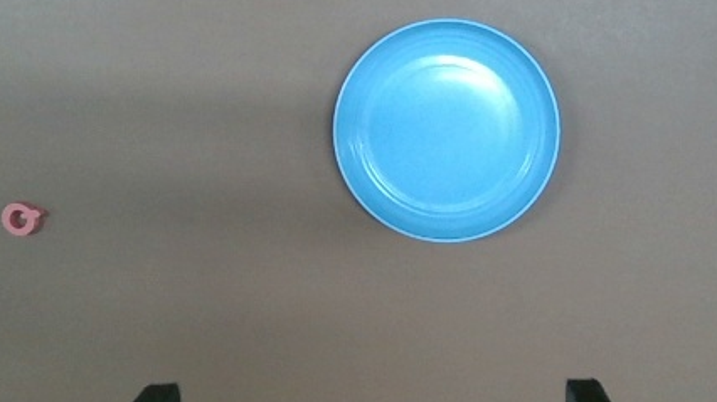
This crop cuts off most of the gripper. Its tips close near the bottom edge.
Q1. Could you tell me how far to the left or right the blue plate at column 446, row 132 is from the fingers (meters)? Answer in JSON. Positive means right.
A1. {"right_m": 0.039}

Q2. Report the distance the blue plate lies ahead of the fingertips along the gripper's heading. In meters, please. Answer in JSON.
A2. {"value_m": 0.428}

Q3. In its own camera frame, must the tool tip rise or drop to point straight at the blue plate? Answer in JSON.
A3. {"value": "up"}

